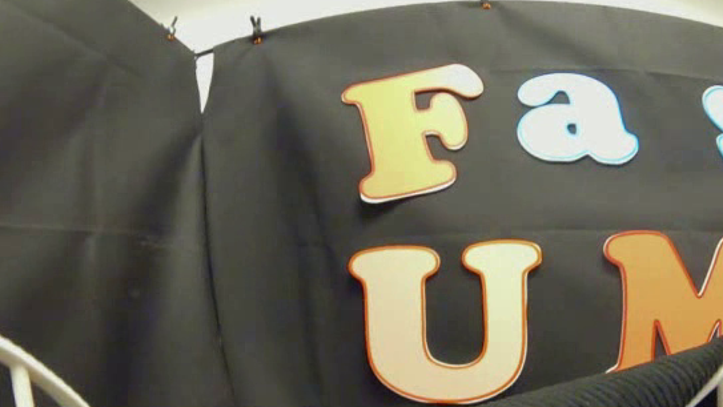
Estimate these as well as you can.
> Which is the closer of the two, the spot at x=377, y=48 or the spot at x=36, y=299? Answer in a sentence.
Of the spot at x=377, y=48 and the spot at x=36, y=299, nearest the camera position is the spot at x=36, y=299.
> Report the depth difference of the spot at x=336, y=16 with respect to the spot at x=565, y=27. Give it in mm. Answer in a sentence.
Depth-wise, the spot at x=336, y=16 exceeds the spot at x=565, y=27 by 208 mm.
> I'm checking: the spot at x=280, y=282 further than 2000 mm from the camera? (yes/no)
No
> So is the spot at x=667, y=394 further from the camera than 70 mm, would you say? (yes/no)
Yes
> How far from the camera would you say the spot at x=196, y=131 is? Give it in mm. Answer in a sentence.
The spot at x=196, y=131 is at a depth of 1023 mm.
> Could you tell me how far apart the spot at x=377, y=48 and the spot at x=336, y=16 really are? Give it in mm. Answer in a sentence.
A straight line from the spot at x=377, y=48 to the spot at x=336, y=16 would be 214 mm long.
